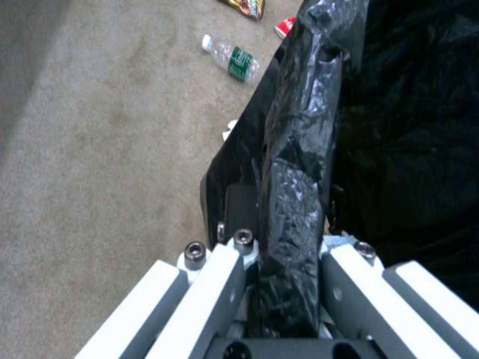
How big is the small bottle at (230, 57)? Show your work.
Real size ≈ 17.6 cm
Opposite edges: (203, 39), (257, 75)
Apparent size = √((257 - 203)² + (75 - 39)²) = 65 px
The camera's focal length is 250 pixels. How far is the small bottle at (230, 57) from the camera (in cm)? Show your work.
Distance = focal length · real size / apparent size = 250 · 17.6 / 65 = 67.7 cm
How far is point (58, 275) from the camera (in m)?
0.439
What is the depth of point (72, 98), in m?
0.562
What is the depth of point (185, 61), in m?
0.694
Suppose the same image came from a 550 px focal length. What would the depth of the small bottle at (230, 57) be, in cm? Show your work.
Distance = focal length · real size / apparent size = 550 · 17.6 / 65 = 148.9 cm
